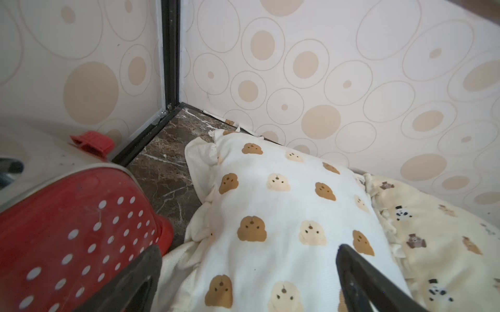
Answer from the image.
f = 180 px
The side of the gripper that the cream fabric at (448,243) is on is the right.
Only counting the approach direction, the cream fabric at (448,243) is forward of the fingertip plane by 6.2 in.
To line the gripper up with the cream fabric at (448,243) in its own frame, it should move 14.7 in to the right and 7.7 in down.
